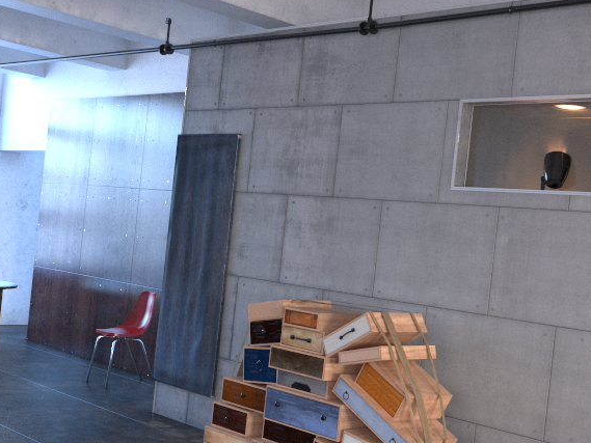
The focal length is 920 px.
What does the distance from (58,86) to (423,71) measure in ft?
23.5

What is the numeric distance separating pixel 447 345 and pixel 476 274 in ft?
1.71

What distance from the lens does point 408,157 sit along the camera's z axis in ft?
20.9

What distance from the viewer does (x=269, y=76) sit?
7547mm

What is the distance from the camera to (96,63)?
10.9 m

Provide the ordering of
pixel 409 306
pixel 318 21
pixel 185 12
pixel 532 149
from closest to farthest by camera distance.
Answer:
pixel 532 149 < pixel 409 306 < pixel 318 21 < pixel 185 12

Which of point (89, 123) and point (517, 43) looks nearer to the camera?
point (517, 43)

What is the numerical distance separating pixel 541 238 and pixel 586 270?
0.37m

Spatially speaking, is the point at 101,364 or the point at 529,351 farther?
the point at 101,364

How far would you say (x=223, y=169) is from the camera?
781 centimetres

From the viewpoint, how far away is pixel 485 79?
595cm

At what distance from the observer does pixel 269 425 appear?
20.2 ft

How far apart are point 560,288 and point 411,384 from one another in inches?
41.6

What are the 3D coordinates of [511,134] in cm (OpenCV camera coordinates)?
(140, -56, 589)

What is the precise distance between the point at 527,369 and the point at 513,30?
7.04 feet

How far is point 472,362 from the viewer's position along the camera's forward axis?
19.1ft

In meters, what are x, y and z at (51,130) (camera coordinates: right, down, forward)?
(-3.16, -1.18, 12.25)

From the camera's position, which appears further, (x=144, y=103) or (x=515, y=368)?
(x=144, y=103)

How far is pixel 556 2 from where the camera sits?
549 centimetres

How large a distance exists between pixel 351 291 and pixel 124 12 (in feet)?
12.5

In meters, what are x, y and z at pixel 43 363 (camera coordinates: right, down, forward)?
(-2.82, 1.60, 10.46)

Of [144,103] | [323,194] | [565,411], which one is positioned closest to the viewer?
[565,411]

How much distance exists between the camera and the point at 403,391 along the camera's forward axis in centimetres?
537
